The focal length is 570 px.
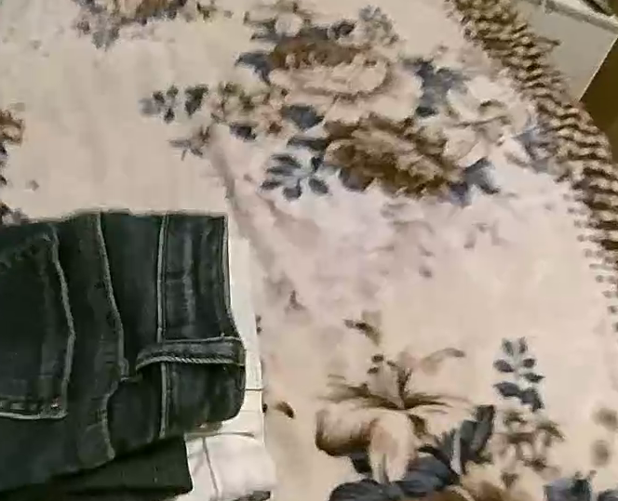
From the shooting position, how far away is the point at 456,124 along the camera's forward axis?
0.587 meters

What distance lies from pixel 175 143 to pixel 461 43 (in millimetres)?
424

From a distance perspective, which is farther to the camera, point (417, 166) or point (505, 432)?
point (417, 166)

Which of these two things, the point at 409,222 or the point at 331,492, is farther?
the point at 409,222

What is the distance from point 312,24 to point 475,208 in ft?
1.028

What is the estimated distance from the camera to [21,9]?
622mm

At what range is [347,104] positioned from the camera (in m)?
0.570

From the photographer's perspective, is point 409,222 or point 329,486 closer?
point 329,486

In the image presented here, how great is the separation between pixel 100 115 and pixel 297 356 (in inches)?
11.83

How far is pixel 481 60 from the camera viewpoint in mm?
693

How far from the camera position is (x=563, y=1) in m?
1.189

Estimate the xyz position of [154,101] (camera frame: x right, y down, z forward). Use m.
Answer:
(-0.142, -0.149, 0.530)

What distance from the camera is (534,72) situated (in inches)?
28.05

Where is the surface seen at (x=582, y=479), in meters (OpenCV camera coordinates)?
(0.209, 0.153, 0.369)

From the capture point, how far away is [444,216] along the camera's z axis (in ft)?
1.625

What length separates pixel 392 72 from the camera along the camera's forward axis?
62.6 cm

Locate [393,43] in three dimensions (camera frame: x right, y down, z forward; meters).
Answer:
(0.108, -0.258, 0.671)

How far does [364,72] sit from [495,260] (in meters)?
0.262

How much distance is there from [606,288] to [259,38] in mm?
441

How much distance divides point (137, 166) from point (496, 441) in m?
0.356

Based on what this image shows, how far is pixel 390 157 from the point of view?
1.739 feet
